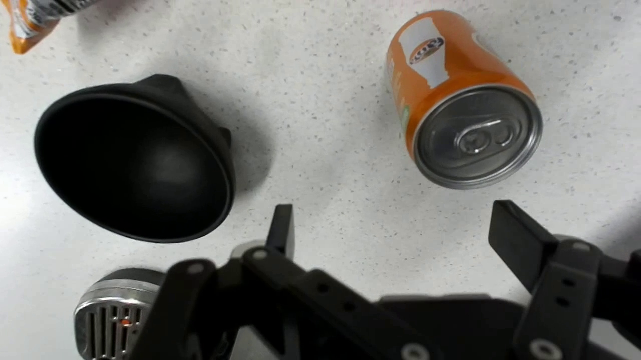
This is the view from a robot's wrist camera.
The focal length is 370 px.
**What's the as-the-crow-flies distance from the spot at pixel <412, 128> to the black bowl near <135, 165> (millimeters)? Answer in JSON.**
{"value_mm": 216}

**i need the depth for the spot at pixel <316, 71>
(in millimeters) Answer in JSON.**
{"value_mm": 249}

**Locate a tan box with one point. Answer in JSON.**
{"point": null}

